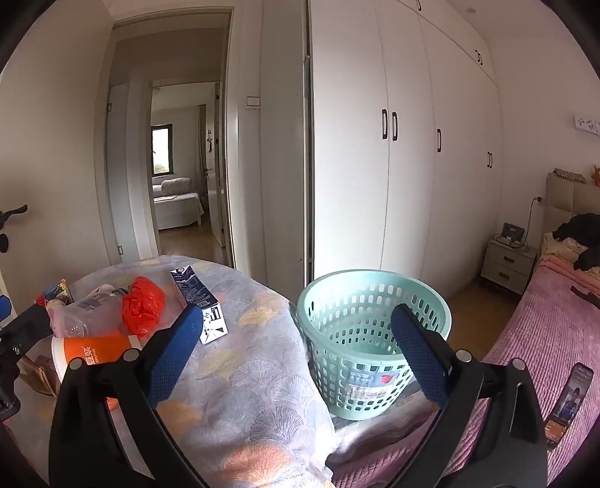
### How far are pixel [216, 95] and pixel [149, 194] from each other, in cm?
Approx. 132cm.

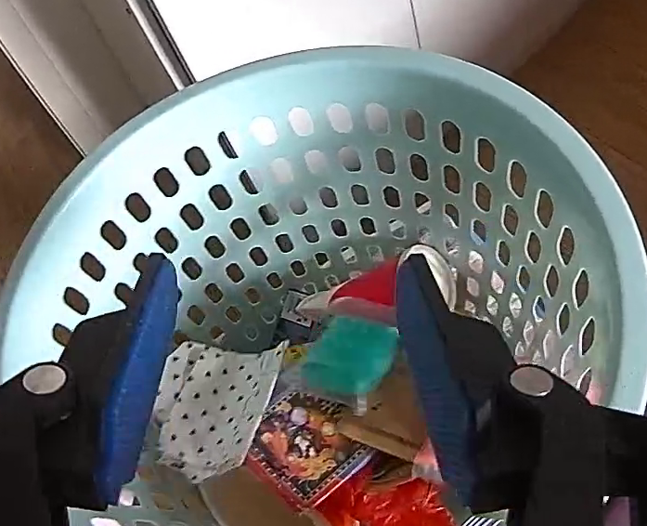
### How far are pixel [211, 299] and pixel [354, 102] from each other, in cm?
Approx. 16cm.

